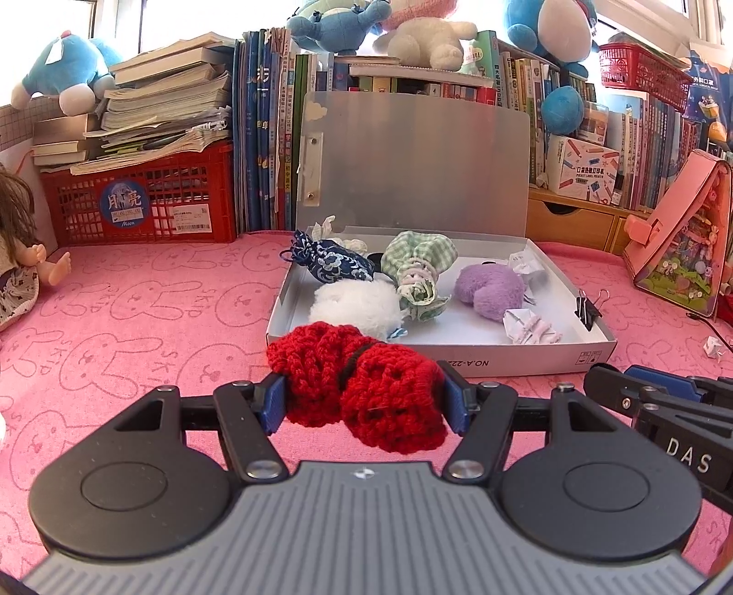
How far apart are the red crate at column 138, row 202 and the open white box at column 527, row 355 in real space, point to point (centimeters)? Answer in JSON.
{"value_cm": 53.1}
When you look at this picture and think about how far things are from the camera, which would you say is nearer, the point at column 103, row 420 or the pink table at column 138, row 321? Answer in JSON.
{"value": "point at column 103, row 420"}
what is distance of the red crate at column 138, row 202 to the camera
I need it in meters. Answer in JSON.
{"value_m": 0.419}
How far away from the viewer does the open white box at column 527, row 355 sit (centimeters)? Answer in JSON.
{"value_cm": 24.2}
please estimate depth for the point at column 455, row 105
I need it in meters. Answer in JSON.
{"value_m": 0.406}
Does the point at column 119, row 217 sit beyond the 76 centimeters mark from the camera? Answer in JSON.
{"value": false}
